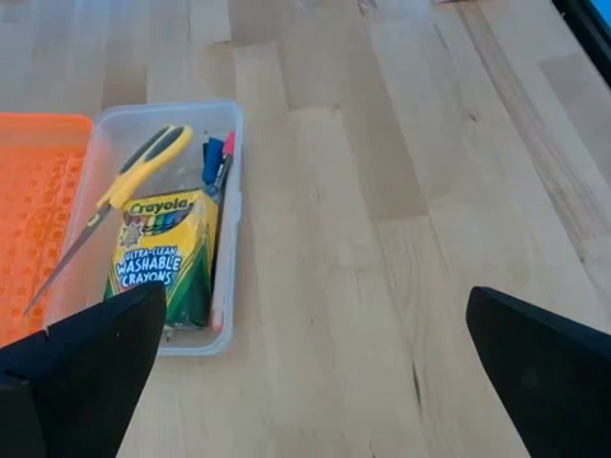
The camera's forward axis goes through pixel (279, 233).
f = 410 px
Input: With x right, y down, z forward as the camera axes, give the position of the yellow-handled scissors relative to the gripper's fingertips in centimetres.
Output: [-10.5, -9.4, 23.7]
